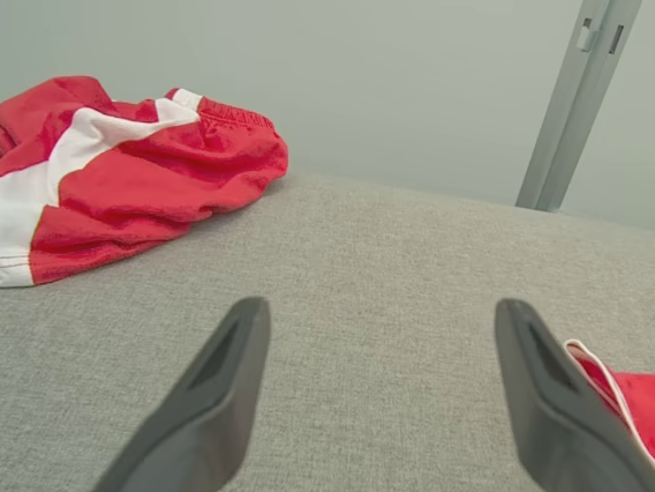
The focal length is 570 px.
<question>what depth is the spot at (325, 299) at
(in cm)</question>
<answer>31.5 centimeters</answer>
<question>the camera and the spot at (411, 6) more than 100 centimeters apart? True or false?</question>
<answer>false</answer>
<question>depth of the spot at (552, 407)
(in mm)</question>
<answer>82 millimeters</answer>
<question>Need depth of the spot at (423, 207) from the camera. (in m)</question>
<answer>0.439 meters</answer>
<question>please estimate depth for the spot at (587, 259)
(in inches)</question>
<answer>15.7 inches</answer>
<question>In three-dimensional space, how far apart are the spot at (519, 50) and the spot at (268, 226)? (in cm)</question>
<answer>39.6 centimeters</answer>
